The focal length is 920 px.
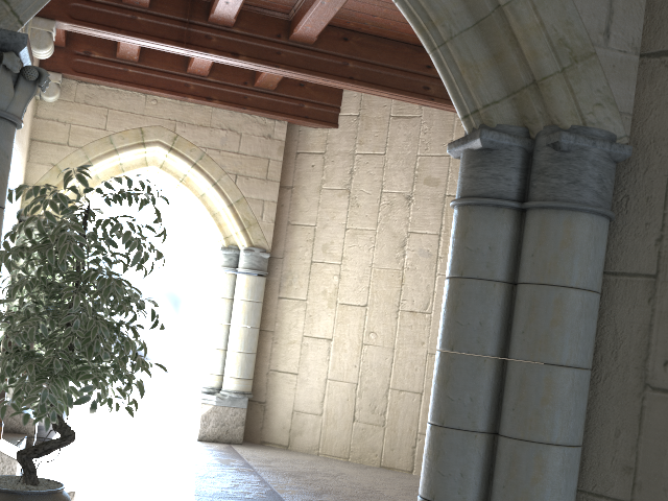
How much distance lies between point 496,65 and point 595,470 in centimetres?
128

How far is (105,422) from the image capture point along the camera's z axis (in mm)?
8691

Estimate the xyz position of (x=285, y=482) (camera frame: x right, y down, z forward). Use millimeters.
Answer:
(-342, 1631, 6416)

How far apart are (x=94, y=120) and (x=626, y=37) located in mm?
6049

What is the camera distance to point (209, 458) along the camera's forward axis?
23.4 feet

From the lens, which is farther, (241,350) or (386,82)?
(241,350)

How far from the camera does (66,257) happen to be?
3566 millimetres

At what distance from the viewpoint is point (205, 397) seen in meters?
8.23

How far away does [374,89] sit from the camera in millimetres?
7029

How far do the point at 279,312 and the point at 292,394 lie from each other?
30.0 inches

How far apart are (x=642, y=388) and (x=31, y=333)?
222cm

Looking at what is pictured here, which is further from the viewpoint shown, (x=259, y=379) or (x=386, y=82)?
(x=259, y=379)

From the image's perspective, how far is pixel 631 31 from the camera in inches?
111

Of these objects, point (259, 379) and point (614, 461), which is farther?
point (259, 379)

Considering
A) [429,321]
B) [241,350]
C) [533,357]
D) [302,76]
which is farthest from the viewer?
[241,350]

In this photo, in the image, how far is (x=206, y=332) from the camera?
10.1 m

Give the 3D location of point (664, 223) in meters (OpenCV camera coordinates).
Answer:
(0.99, -0.08, 2.73)

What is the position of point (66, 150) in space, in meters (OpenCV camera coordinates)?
(-2.25, -0.83, 8.02)

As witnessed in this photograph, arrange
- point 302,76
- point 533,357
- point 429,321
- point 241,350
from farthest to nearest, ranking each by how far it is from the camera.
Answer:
point 241,350
point 429,321
point 302,76
point 533,357

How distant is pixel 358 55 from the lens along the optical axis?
23.0ft

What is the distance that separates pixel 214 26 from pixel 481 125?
425 cm

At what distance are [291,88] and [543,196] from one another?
5.88 metres

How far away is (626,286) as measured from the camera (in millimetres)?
2786
